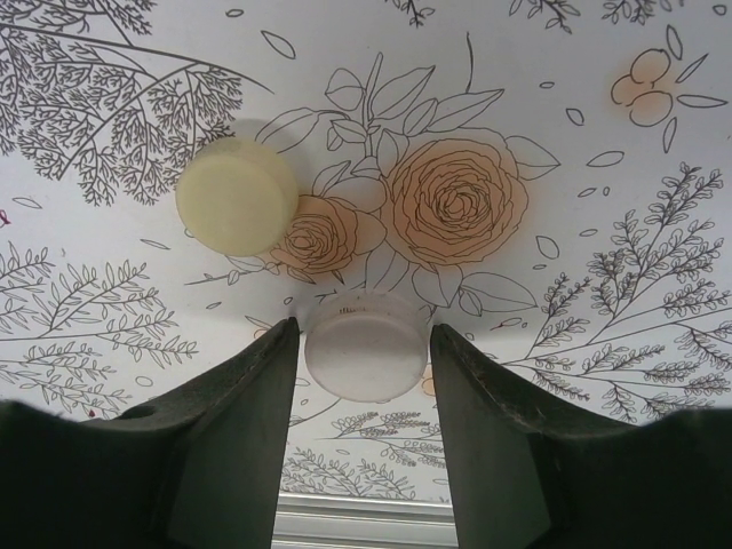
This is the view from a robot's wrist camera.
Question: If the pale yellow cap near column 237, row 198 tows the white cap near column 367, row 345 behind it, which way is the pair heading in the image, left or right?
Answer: left

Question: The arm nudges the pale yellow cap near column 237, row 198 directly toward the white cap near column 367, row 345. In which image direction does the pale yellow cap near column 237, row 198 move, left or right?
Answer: right

